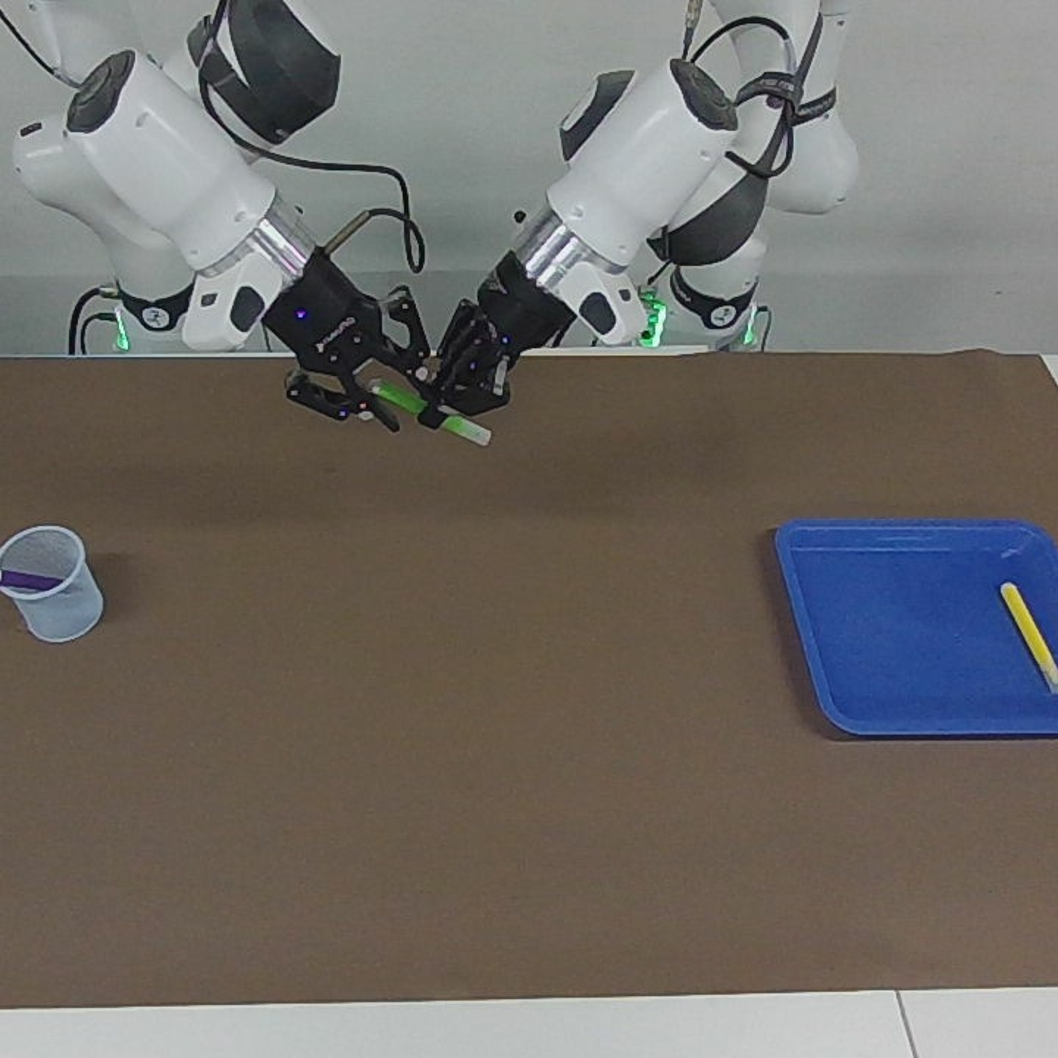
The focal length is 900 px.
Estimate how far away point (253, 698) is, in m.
0.947
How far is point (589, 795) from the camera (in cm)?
89.4
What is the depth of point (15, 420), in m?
1.164
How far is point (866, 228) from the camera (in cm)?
186.1
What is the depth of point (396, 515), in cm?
108.4
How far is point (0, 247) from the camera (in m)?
1.813
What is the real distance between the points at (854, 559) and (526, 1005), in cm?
61.7
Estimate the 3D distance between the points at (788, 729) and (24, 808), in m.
0.769
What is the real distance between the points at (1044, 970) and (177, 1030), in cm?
76.5
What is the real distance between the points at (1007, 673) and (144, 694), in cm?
92.4
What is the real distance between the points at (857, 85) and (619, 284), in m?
1.238
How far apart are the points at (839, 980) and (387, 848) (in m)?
0.418
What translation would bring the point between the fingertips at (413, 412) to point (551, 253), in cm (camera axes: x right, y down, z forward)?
11.1, -10.6, -12.5
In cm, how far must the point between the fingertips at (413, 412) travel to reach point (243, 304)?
21.1
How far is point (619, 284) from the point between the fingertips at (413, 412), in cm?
21.5
